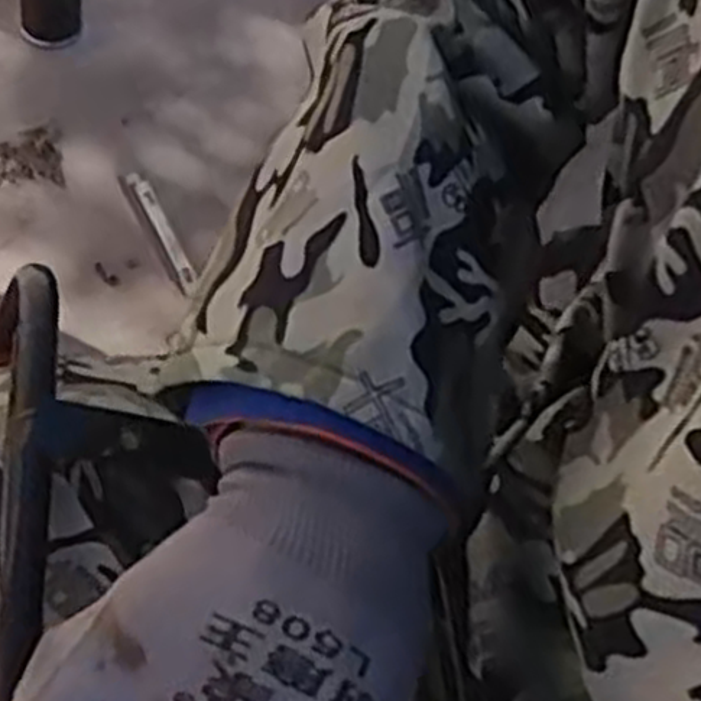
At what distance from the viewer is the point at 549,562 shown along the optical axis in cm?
45.2

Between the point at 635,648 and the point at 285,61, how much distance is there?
98.4 cm

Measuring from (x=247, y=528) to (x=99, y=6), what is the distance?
1006 millimetres

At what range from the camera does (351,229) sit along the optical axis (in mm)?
337

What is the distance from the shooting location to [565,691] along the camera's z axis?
418mm

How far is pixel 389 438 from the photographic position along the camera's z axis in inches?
12.60

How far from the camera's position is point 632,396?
12.04 inches

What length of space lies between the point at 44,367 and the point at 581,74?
230 mm

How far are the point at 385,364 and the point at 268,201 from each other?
0.083 m

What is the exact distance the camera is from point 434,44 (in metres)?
0.358

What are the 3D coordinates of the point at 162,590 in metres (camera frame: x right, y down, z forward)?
(-0.053, 0.066, 0.296)

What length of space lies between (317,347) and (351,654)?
0.289 ft

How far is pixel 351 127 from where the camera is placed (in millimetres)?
352

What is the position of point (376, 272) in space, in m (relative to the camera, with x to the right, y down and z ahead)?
(0.007, -0.025, 0.331)

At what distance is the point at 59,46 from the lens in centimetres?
111.6

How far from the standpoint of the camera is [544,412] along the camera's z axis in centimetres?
49.6

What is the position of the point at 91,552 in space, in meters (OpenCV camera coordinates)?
(-0.099, 0.076, 0.399)
